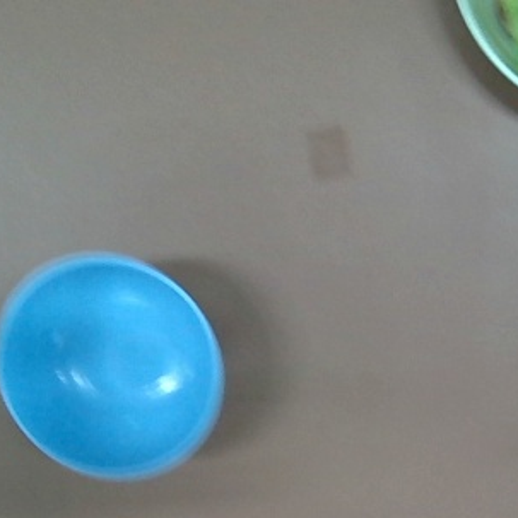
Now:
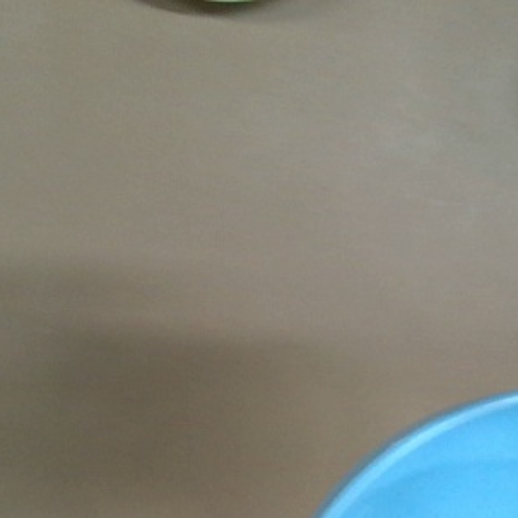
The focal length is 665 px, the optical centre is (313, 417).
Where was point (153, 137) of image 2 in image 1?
out of view
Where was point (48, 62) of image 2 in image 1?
[482, 195]
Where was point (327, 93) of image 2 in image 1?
out of view
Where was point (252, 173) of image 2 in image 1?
out of view
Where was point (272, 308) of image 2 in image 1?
out of view
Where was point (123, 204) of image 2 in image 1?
out of view
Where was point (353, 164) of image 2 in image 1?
out of view
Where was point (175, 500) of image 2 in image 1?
out of view
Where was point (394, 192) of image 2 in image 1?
out of view
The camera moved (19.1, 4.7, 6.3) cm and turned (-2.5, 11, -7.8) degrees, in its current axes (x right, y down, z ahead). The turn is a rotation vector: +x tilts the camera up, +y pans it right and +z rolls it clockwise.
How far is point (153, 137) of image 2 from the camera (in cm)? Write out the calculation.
In image 1: out of view, so can't triangulate
Estimated depth ≈ 38.2 cm
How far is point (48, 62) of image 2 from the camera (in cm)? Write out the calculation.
In image 1: (482, 195)
Lens distortion: small
Corrected for the turn = (482, 195) rotated by (2.5, -11, 7.8) degrees = (382, 186)
Disparity in x = 382 - 48 = 334 px
Pixels from centre = 382 - 313 = 69 px
Depth = (focal length × move right - pixels from centre × move ahead) / disparity = (665 × 19.1 - 69 × 6.3) / 334 = (12701.5 - 434.7) / 334 = 12266.8 / 334 = 36.7 cm
